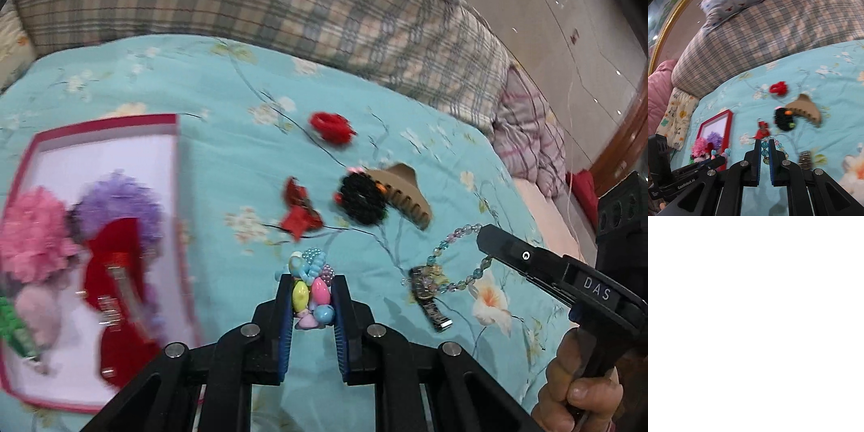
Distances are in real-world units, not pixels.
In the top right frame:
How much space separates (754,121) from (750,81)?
195 millimetres

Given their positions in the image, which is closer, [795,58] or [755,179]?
[755,179]

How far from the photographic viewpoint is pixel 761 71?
18.08 inches

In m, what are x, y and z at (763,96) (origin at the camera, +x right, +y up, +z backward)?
(0.027, 0.043, -0.400)

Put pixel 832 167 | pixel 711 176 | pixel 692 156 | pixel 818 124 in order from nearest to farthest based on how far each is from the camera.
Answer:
pixel 711 176
pixel 832 167
pixel 818 124
pixel 692 156

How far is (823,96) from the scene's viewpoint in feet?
0.764

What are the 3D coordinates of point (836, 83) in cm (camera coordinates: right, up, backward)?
(21.1, 6.9, -22.0)

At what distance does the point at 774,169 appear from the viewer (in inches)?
2.81

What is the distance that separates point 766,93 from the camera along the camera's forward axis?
398 millimetres

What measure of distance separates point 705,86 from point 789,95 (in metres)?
0.556

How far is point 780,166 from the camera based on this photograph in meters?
0.074

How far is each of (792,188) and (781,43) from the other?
500 millimetres

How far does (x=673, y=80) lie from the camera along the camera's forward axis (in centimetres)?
65.2

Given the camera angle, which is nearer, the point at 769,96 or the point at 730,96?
the point at 769,96

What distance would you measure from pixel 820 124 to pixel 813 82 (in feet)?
0.449

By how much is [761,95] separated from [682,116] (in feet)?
2.129

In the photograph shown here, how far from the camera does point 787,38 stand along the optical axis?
0.387 metres

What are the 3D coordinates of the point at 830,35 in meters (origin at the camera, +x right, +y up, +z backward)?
(0.319, 0.336, -0.310)

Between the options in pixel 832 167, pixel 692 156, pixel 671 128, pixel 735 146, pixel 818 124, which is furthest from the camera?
pixel 671 128

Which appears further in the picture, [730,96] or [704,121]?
[704,121]

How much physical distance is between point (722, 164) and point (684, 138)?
0.612 m

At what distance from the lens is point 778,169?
0.234 feet

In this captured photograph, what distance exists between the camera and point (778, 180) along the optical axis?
0.062 metres
